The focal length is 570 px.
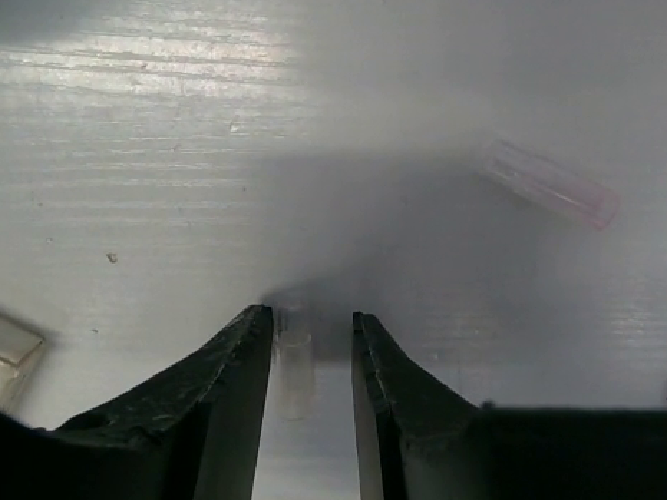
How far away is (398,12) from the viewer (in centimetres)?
12.6

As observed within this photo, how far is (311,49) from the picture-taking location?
12.9 centimetres

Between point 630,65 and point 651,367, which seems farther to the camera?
point 651,367

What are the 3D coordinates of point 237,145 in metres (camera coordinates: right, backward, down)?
(-0.023, -0.137, -0.025)

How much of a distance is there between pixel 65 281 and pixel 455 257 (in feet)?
0.339

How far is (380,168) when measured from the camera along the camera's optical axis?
138 mm

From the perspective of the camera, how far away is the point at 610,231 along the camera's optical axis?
5.54 inches

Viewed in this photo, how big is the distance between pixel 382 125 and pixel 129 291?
0.259 feet

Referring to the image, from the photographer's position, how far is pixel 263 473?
0.168 metres

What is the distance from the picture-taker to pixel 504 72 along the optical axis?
5.11 inches

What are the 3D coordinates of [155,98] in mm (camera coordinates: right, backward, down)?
(-42, -134, -36)

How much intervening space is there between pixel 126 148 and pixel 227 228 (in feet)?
0.102

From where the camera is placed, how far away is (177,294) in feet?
0.491

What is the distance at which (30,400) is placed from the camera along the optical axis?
16.2cm

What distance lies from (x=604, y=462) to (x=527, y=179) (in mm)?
114

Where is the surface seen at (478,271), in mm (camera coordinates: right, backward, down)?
(37, -145, 6)

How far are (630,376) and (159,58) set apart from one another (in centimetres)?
14.7

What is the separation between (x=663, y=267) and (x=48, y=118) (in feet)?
0.519

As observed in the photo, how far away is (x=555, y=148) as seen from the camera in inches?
5.31
